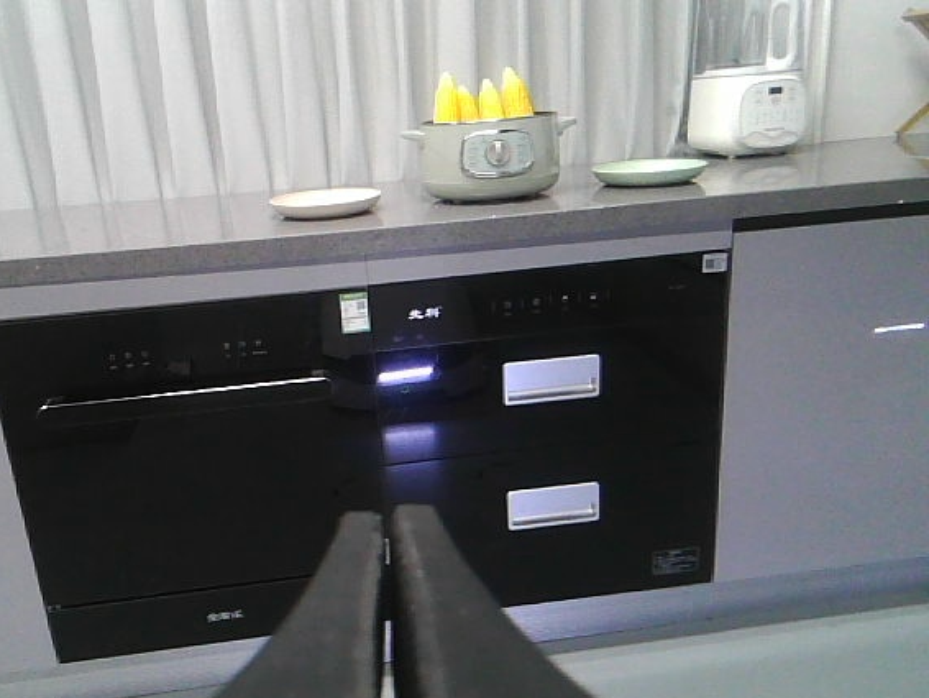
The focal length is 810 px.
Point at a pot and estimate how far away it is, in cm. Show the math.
Location: (507, 156)
Edge pixels: (421, 164), (559, 152)
Apparent size = √((559 − 421)² + (164 − 152)²) = 139 px
Actual size ≈ 24.1 cm
Distance from the camera = focal length × actual size / apparent size = 810 × 24.1 / 139 = 140.4 cm
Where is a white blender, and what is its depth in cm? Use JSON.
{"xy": [749, 102], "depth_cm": 165.0}
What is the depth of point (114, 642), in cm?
139.5
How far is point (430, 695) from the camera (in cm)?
7.0
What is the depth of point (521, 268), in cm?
124.5
